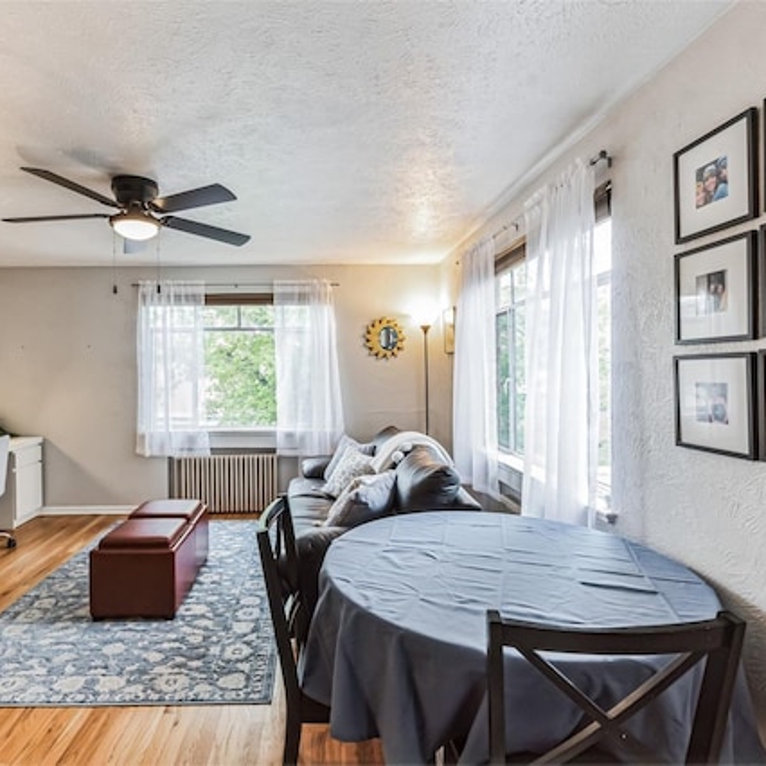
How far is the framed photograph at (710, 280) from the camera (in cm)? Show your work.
Edges: (717, 240), (717, 342)
Actual size ~ 32.0 cm
Size in the image = 342 - 240 = 102 px
Focal length ~ 530 px
Distance = focal length * actual size / size in the image = 530 * 32.0 / 102 = 166.3 cm
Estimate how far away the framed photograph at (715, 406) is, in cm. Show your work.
Edges: (719, 353), (719, 454)
Actual size ~ 32.0 cm
Size in the image = 454 - 353 = 101 px
Distance = focal length * actual size / size in the image = 530 * 32.0 / 101 = 167.9 cm
